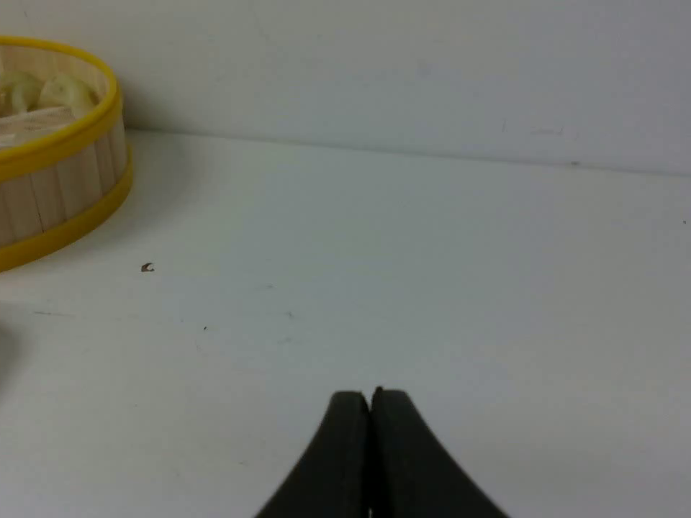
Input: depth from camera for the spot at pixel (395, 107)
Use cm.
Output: Estimated at 55.9 centimeters.
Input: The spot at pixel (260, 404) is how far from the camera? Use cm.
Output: Estimated at 32.3 centimeters.
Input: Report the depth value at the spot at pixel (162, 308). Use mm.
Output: About 382 millimeters.
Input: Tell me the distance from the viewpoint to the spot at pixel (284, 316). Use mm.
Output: I'd estimate 383 millimeters.
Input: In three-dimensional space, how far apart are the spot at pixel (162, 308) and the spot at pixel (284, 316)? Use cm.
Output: About 7.1 centimeters.
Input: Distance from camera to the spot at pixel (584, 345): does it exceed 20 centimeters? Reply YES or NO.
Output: YES
